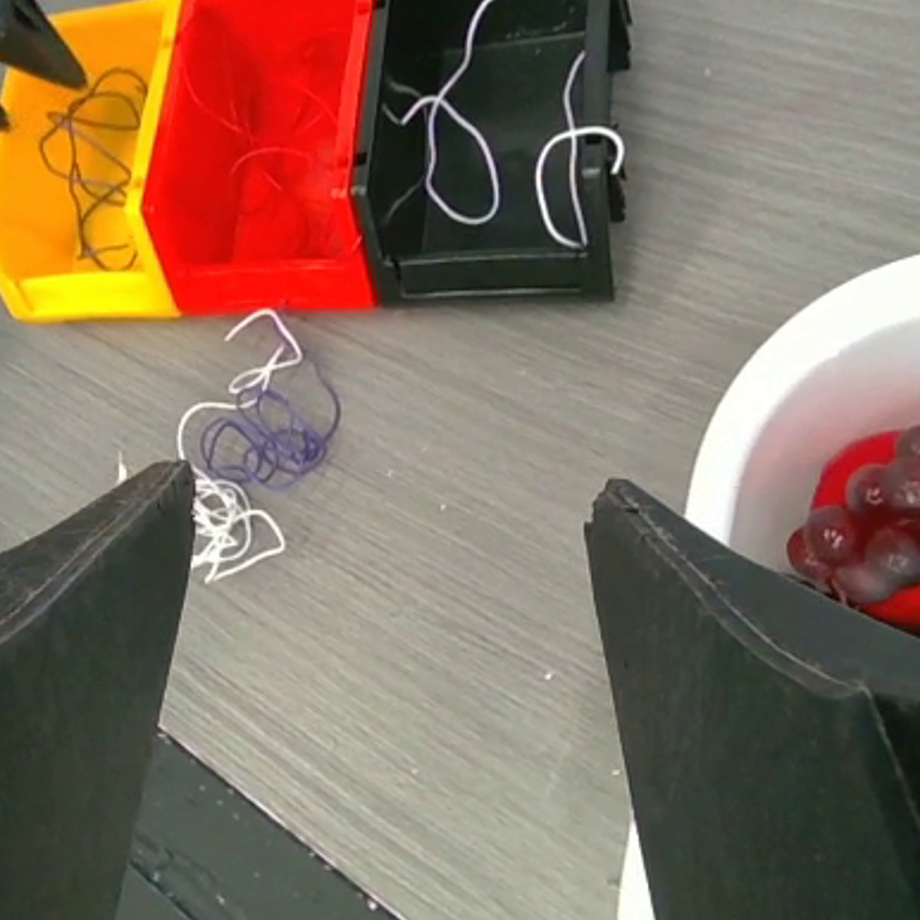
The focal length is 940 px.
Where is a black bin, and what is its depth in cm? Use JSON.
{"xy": [551, 39], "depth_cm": 51.6}
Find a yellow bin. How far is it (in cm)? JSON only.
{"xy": [53, 222], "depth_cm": 58.2}
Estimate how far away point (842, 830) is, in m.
0.065
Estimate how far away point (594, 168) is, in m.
0.404
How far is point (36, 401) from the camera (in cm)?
58.0
